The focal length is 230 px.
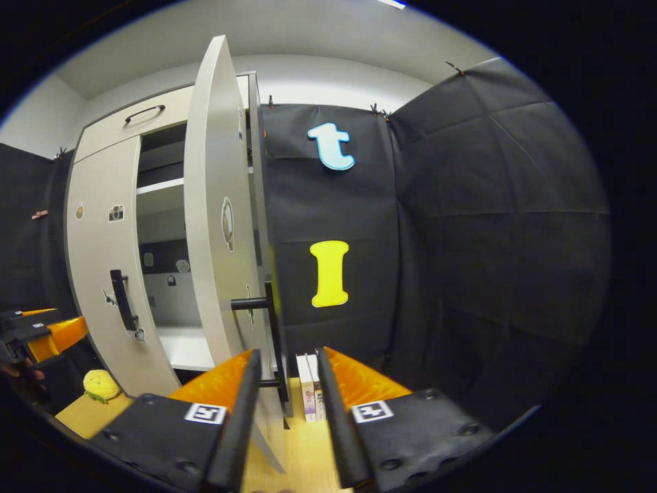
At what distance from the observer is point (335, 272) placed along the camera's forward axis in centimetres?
95.5

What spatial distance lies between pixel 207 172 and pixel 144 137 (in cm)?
44.4

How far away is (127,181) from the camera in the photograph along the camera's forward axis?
0.291 m

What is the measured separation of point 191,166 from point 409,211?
985 mm

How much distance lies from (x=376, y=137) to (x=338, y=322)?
105.5cm

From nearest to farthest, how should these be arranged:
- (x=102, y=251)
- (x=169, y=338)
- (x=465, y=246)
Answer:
(x=102, y=251) → (x=169, y=338) → (x=465, y=246)

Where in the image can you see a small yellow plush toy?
(100, 384)

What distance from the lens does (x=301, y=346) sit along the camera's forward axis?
91.6 cm

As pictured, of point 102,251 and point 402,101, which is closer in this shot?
point 102,251

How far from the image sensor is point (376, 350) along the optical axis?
1.030 metres

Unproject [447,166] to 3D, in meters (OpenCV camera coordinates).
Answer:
(0.472, -0.339, 0.700)

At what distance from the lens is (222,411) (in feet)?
0.183

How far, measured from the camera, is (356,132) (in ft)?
3.192

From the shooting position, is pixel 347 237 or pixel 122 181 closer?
pixel 122 181

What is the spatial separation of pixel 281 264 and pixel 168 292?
1.533ft

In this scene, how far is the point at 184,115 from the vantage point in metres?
0.316

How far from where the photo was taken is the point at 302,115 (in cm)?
90.0

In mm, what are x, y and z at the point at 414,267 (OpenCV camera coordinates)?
(408, 107, 975)
